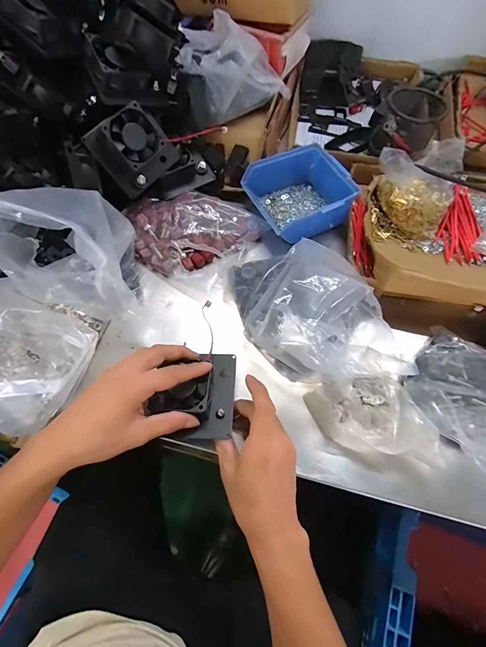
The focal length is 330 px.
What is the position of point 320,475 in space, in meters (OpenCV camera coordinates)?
(0.083, 0.163, 0.352)

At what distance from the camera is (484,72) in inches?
23.95

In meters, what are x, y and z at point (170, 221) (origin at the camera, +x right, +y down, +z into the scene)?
(-0.106, -0.149, 0.479)

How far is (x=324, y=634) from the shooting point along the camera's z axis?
0.269 m

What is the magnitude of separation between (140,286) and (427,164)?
46.4cm

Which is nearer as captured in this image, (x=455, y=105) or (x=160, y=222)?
(x=160, y=222)

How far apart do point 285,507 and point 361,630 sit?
432 millimetres

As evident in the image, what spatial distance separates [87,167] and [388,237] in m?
0.431

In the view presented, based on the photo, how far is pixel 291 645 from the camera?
0.914 ft

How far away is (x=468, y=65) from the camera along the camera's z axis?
0.615m

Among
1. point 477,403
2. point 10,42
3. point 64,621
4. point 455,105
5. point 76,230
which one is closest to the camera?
point 76,230

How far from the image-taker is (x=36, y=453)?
273mm

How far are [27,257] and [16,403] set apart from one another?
0.487 ft

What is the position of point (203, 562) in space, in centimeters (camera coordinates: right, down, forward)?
(-10.9, 65.9, 89.9)

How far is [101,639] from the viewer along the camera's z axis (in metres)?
0.399

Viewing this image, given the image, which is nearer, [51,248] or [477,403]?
[477,403]

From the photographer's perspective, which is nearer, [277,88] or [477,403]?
[477,403]

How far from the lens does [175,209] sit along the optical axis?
47.3cm

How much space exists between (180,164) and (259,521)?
0.461 meters

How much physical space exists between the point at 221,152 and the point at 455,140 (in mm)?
344

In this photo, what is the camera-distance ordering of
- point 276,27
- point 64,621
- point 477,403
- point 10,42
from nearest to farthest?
point 477,403 → point 10,42 → point 64,621 → point 276,27

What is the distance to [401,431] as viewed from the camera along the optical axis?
1.121ft

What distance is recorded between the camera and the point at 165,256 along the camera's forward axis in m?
0.451
